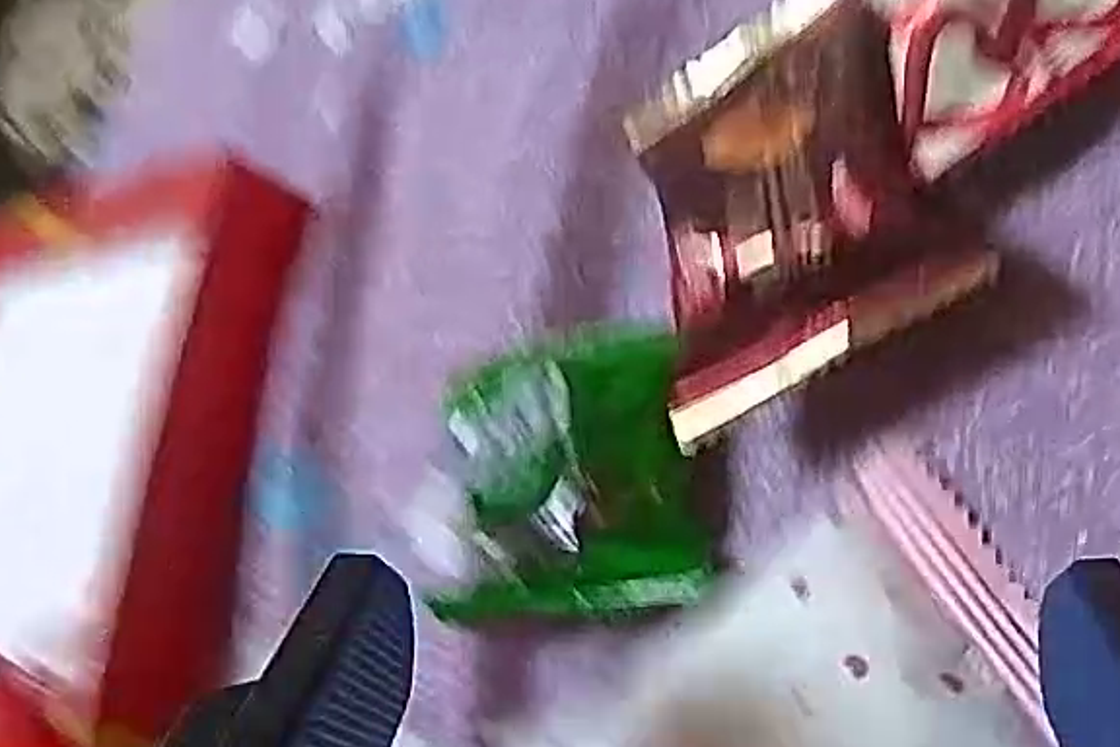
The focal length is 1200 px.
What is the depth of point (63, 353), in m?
0.33
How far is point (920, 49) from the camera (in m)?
0.15
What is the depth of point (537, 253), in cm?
21.2
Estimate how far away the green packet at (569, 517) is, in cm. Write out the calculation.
Actual span ≈ 3.9 cm
Endpoints: (564, 335), (572, 617)
Span in the image = √((572 - 564)² + (617 - 335)²) = 282 px
Distance from the camera = focal length · actual span / span in the image = 1200 · 3.9 / 282 = 16.6 cm
